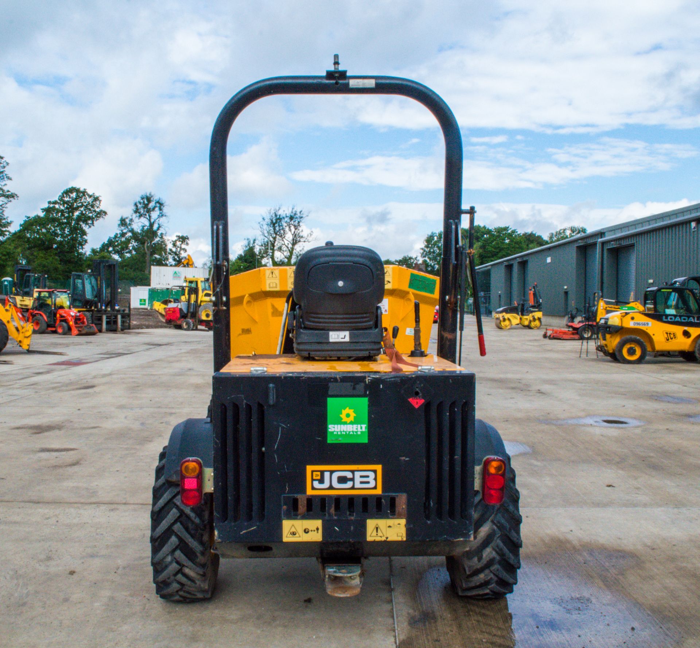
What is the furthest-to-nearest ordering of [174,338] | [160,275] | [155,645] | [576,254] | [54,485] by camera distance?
[160,275], [576,254], [174,338], [54,485], [155,645]

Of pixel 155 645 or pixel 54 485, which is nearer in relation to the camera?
pixel 155 645

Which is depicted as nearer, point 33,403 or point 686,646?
point 686,646

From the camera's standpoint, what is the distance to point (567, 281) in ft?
130

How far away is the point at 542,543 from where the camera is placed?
14.5 feet

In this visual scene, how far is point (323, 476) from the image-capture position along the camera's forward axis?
2.90 metres

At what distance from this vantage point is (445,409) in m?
2.92

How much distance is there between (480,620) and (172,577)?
154cm

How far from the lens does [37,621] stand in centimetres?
332

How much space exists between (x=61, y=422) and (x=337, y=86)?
6647 millimetres

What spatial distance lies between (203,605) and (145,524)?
144cm

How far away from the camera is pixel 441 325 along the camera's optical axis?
3812 millimetres

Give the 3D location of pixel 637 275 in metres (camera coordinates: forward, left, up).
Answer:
(29.55, -12.69, 2.14)

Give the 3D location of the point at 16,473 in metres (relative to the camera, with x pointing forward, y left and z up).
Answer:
(6.04, 3.00, -1.35)

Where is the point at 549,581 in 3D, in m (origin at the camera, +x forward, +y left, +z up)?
(3.83, -1.15, -1.48)

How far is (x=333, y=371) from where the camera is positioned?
2.96 meters

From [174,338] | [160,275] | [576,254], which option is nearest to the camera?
[174,338]

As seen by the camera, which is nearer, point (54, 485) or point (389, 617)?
point (389, 617)

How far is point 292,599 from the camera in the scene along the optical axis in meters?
3.60

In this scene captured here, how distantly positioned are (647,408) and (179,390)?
740 centimetres

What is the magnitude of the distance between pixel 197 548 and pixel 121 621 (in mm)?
561

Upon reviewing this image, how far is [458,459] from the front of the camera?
2947 mm

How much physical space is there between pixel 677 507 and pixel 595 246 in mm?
33508
